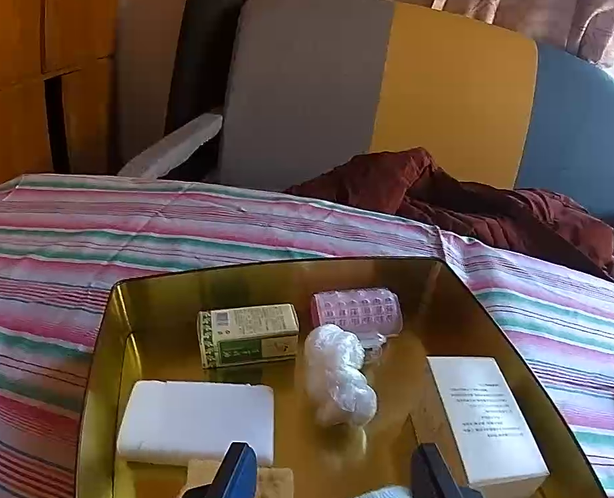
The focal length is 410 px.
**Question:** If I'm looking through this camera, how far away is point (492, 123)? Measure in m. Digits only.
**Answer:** 0.918

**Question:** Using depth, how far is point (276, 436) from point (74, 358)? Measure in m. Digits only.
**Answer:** 0.180

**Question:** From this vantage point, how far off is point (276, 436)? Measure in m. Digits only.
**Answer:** 0.242

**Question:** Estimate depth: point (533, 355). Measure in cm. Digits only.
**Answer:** 32.8

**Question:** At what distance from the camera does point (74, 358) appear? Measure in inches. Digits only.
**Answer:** 11.3

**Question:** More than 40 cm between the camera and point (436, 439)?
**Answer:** No.

